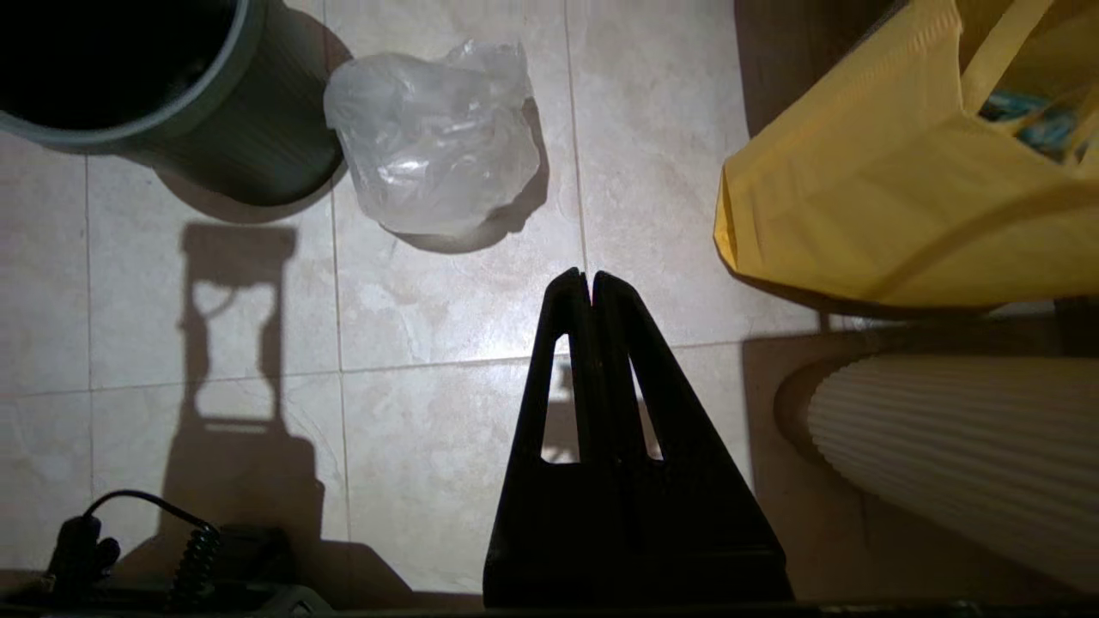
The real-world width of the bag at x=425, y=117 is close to 173mm.
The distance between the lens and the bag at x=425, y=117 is 476mm.
